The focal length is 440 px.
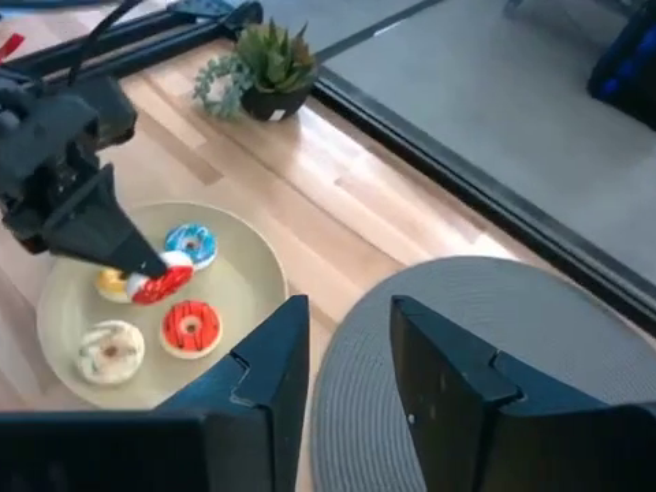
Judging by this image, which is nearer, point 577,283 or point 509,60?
point 577,283

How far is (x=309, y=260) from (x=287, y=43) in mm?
235

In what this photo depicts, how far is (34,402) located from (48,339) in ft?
0.150

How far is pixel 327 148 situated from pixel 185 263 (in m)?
0.250

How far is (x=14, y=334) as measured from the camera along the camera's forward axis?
1.135 feet

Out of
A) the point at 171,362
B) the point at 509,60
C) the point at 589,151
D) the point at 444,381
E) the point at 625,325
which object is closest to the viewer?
the point at 444,381

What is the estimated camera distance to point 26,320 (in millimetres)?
354

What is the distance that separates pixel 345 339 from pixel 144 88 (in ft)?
1.276

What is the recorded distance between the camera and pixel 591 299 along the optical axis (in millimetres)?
486

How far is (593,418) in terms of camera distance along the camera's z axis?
0.044 m

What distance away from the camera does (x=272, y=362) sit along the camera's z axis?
7.1 cm

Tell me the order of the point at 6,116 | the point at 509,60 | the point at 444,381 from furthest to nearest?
the point at 509,60, the point at 6,116, the point at 444,381

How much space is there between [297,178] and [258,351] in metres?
0.436

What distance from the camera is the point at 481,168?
1.739 metres

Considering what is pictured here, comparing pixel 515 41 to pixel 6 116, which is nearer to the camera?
pixel 6 116

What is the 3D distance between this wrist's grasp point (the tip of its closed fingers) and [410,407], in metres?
0.023

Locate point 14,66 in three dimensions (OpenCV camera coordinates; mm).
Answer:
(-353, -202, 487)

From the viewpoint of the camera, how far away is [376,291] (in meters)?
0.432

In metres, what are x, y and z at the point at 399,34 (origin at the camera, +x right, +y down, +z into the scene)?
(0.350, -1.034, 2.179)

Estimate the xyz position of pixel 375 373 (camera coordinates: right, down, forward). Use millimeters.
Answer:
(41, 110, 386)

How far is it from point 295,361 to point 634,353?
50.9 centimetres

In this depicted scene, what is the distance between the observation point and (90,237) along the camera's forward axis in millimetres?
280

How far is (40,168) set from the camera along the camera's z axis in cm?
25.0

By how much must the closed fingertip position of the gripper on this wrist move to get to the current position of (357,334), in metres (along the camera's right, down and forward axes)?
(0.018, 0.061, 0.294)

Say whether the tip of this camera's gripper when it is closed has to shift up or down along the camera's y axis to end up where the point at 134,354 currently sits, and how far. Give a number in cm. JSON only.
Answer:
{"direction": "down", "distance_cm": 6.7}

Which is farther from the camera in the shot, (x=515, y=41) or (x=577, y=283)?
(x=515, y=41)

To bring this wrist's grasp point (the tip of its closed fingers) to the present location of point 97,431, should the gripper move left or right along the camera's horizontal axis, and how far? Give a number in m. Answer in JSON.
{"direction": "left", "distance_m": 0.026}
